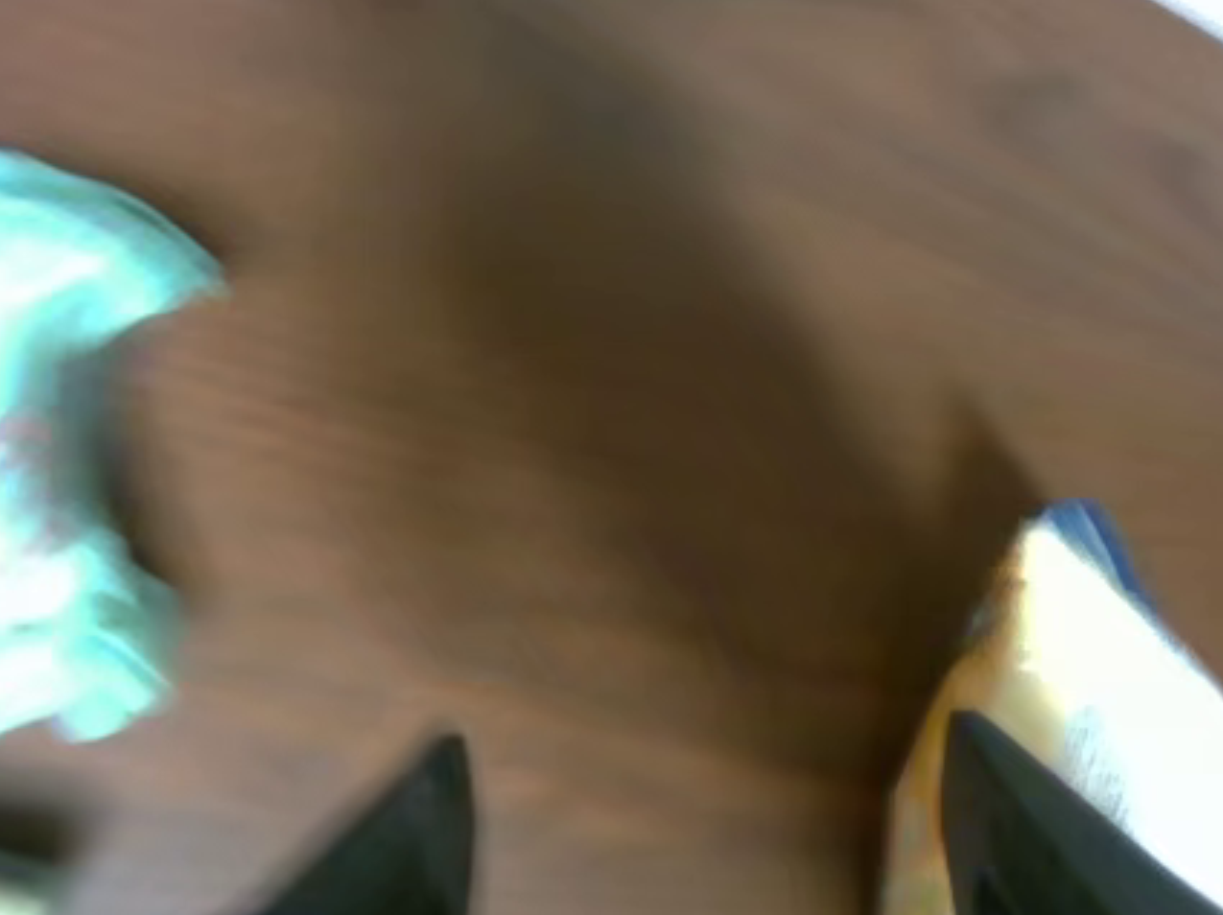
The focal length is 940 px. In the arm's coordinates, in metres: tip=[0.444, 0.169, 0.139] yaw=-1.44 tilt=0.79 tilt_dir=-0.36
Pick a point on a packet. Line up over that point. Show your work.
Packet: pixel (1143, 766)
Spot straight below the gripper: (429, 739)
Error right in the image ≈ 0.183 m
Error up in the image ≈ -0.008 m
Image right, in the arm's axes = (cos(yaw), sin(yaw)) = (cos(-1.44), sin(-1.44)) = (0.130, -0.991)
Image up, in the arm's axes = (-sin(yaw), cos(yaw)) = (0.991, 0.130)
Move = error right × image right + error up × image up = 0.183 × (0.130, -0.991) + (-0.008) × (0.991, 0.130) = (0.016, -0.182) m
New position = tip + move = (0.444, 0.169) + (0.016, -0.182) = (0.460, -0.013) m
Length of the move = √(0.016² + (-0.182)²) = 0.183 m
Already lined up (within 0.02 m)? 0.183 ≥ 0.02, so no
